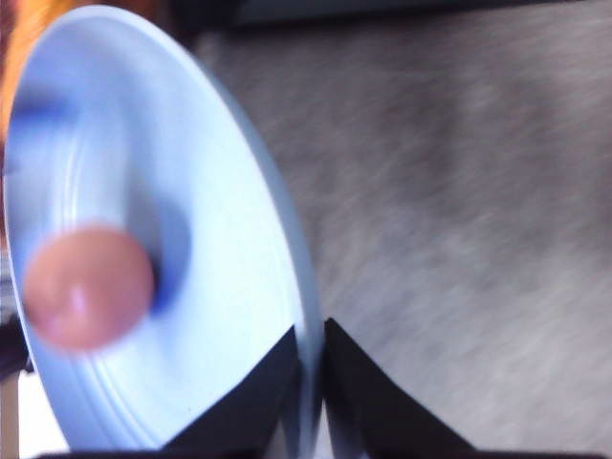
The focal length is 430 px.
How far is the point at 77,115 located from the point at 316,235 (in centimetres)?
11.8

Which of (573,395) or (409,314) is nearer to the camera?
(573,395)

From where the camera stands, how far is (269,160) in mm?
93

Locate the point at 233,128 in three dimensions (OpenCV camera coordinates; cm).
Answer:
(-1.7, -2.1, 9.1)

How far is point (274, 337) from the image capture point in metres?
0.131

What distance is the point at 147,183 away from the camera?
17.4 cm

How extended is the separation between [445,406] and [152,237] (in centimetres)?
14.1

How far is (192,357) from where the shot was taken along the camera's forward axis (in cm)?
16.7

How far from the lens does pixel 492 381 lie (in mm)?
170

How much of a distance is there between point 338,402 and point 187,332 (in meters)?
0.098

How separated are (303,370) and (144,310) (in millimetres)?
108

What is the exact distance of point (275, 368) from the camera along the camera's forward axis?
91 mm

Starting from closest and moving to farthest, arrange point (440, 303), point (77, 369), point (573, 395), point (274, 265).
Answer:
point (274, 265), point (573, 395), point (440, 303), point (77, 369)

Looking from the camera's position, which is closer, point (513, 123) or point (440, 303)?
point (513, 123)

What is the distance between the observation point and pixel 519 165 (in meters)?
0.158

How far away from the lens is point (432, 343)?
0.606 ft

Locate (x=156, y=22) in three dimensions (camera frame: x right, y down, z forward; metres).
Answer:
(-0.104, -0.135, 0.286)

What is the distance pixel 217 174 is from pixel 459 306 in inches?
4.28

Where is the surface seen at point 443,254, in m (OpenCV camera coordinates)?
(0.053, 0.011, 0.178)

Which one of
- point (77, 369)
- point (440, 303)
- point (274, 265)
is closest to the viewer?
point (274, 265)

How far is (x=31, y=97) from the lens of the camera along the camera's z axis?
0.574 ft

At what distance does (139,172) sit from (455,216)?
0.424 feet

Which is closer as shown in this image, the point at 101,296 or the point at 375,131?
the point at 101,296
